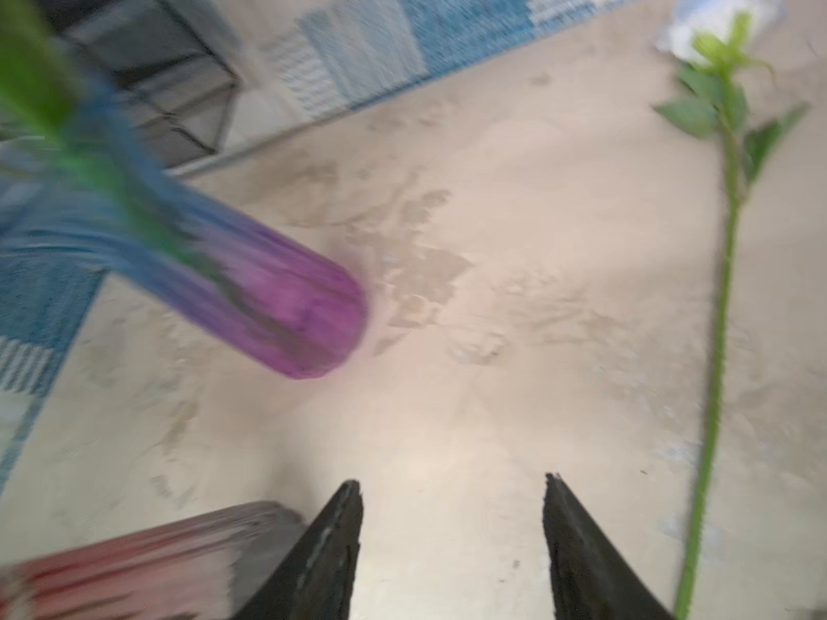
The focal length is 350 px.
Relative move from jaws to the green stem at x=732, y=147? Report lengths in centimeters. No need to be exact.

It needs 22 centimetres right, 7 centimetres up and 22 centimetres forward.

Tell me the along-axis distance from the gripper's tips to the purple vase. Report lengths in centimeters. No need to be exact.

Approx. 17 centimetres.

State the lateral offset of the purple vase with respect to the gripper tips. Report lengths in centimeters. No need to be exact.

About 12 centimetres left.

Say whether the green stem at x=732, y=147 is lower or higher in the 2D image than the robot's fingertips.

In the 2D image, the green stem at x=732, y=147 appears higher than the robot's fingertips.

